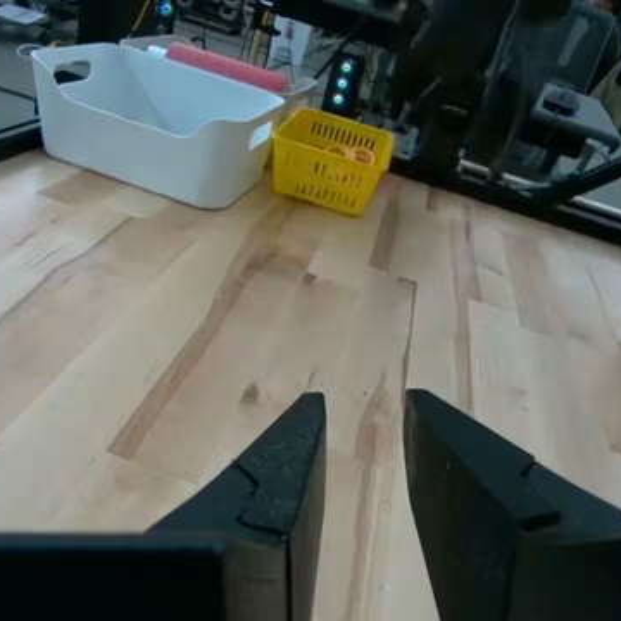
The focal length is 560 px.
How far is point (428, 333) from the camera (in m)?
0.405
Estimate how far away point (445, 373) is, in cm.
36.8
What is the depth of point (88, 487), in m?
0.236
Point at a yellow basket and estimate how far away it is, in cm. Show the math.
Position in the image: (321, 178)
Edges: (275, 144), (380, 177)
Size in the image = sqrt((380 - 275)^2 + (177 - 144)^2) = 110 px
Physical size: about 10.3 cm
Depth = focal length * physical size / size in the image = 560 * 10.3 / 110 = 52.4 cm
